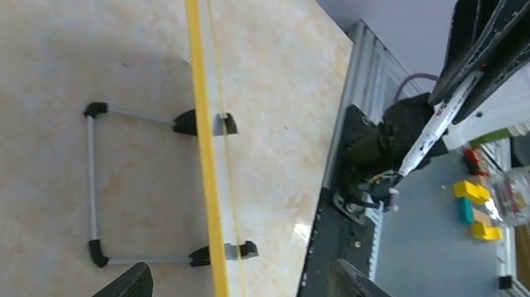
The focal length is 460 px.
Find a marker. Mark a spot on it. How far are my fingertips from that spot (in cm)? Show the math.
Where the fingertips would meet: pixel (240, 272), depth ≈ 14.9 cm
Marker: pixel (446, 108), depth ≈ 25.8 cm
Forward = object depth − fingertip depth = 25.8 − 14.9 = 10.9 cm
Right of the fingertips ≈ 11.7 cm
Down from the fingertips ≈ -7.8 cm
Total distance = √(forward² + right² + down²) = √(10.9² + 11.7² + (-7.8)²) = 17.8 cm
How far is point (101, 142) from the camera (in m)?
0.436
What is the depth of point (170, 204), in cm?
46.9
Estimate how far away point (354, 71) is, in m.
0.780
